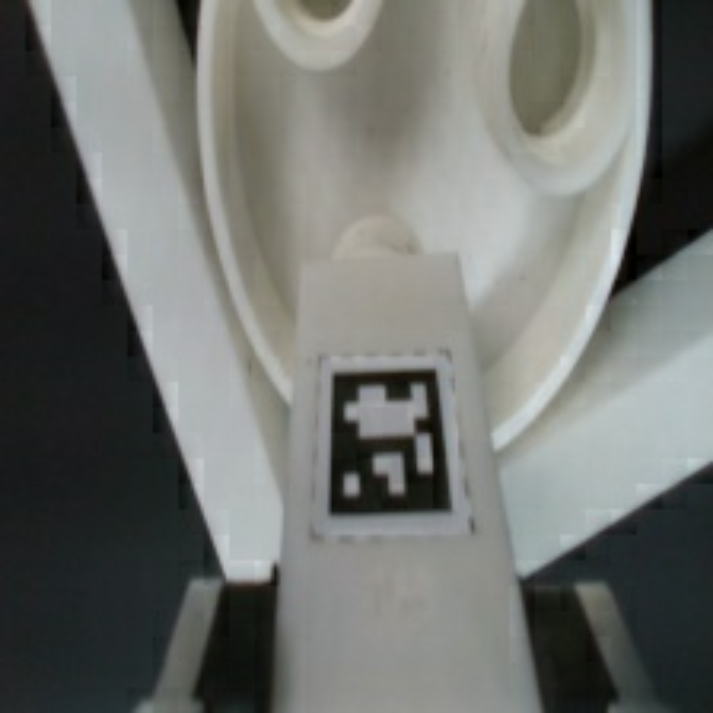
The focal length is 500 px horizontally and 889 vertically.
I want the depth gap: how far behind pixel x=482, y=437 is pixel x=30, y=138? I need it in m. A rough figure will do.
Around 0.06 meters
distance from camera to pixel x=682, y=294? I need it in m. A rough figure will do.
Around 0.14 meters
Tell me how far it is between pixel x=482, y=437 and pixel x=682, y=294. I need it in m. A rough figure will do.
Around 0.09 meters
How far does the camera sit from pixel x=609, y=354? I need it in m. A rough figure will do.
Around 0.14 meters
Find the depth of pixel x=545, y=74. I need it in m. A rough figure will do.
Around 0.13 meters
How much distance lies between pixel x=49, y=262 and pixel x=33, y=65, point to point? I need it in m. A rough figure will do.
Around 0.03 meters
